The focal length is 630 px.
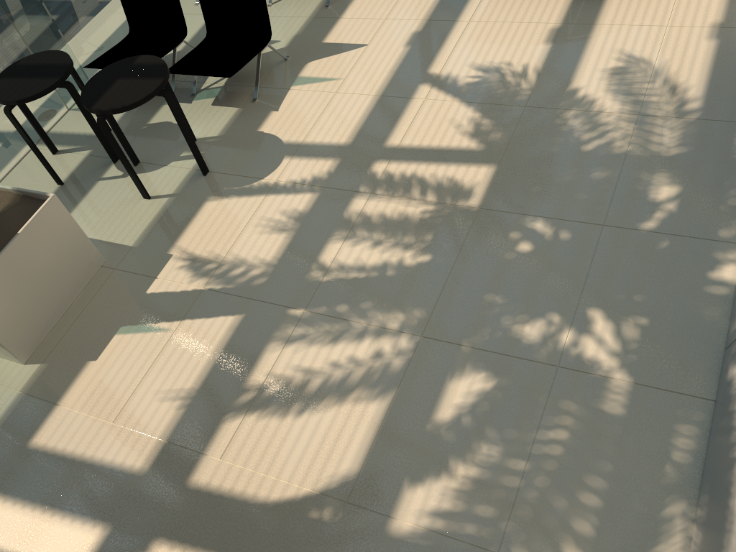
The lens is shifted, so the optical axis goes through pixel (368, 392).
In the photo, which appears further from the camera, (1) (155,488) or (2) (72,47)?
(2) (72,47)

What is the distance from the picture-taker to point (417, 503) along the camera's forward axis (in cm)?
324

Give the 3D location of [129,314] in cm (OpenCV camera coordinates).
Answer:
(-167, -55, 440)

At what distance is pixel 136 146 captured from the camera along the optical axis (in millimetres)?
5524

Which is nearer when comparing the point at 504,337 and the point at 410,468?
the point at 410,468

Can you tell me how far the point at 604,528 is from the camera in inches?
118

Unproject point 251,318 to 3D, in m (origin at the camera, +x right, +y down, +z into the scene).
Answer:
(-0.78, -0.50, 4.16)

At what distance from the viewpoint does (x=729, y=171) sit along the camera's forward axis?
4040 mm

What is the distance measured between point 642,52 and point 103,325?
15.0 feet

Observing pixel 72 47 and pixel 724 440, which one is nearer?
pixel 724 440

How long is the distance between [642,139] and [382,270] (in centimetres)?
206

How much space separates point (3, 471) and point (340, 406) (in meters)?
2.14

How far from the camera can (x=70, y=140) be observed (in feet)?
19.0

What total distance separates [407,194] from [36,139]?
376 cm

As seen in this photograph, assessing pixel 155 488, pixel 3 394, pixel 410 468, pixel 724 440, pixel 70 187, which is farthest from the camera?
pixel 70 187

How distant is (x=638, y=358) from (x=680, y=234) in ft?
3.20

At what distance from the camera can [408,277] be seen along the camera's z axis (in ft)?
13.4

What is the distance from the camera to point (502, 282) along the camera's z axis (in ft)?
12.8

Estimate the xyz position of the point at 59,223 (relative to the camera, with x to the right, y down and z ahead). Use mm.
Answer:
(-2126, -1162, 4315)

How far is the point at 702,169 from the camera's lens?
4.10 meters

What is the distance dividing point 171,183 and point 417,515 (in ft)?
11.7

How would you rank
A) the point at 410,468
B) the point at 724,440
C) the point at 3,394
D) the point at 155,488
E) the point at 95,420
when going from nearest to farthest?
the point at 724,440, the point at 410,468, the point at 155,488, the point at 95,420, the point at 3,394

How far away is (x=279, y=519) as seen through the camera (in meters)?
3.34
